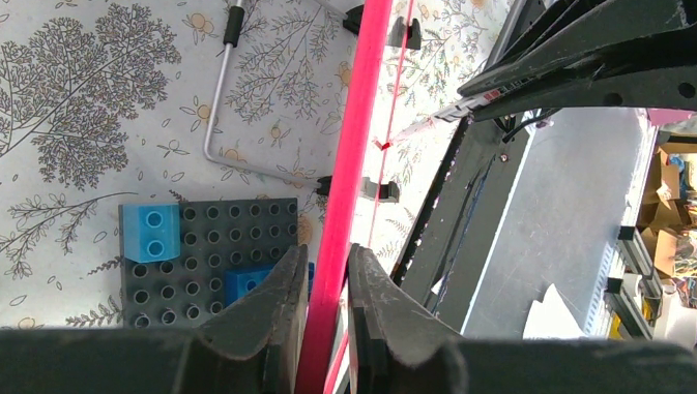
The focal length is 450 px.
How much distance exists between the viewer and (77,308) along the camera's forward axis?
251 mm

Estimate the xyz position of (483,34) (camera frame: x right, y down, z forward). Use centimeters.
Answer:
(15.9, -19.2, 53.0)

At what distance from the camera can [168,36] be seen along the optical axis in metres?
0.28

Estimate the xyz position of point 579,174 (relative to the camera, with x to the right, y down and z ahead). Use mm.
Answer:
(370, -36, 719)

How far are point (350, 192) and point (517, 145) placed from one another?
0.52 meters

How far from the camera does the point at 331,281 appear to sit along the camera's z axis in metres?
0.11

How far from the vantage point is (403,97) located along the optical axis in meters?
0.44

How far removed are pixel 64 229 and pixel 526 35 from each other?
0.29 m

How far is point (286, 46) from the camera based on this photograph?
0.34 metres

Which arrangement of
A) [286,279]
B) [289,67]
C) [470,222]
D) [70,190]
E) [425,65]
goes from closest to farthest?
1. [286,279]
2. [70,190]
3. [289,67]
4. [425,65]
5. [470,222]

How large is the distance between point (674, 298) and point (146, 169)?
1153mm

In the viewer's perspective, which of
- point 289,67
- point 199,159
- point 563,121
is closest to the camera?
point 199,159

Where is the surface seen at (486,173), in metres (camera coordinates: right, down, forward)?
(0.164, -0.028, 0.535)

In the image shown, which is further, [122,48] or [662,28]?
[122,48]

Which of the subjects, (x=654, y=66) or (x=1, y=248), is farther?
(x=1, y=248)

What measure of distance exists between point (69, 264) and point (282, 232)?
0.14m

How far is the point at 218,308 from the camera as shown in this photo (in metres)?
0.30

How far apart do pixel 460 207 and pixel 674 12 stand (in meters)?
0.34

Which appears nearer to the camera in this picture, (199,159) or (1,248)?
(1,248)

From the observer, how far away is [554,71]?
0.761ft

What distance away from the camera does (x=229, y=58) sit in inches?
12.28

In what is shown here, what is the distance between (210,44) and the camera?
303 millimetres

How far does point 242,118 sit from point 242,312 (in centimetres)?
25.2
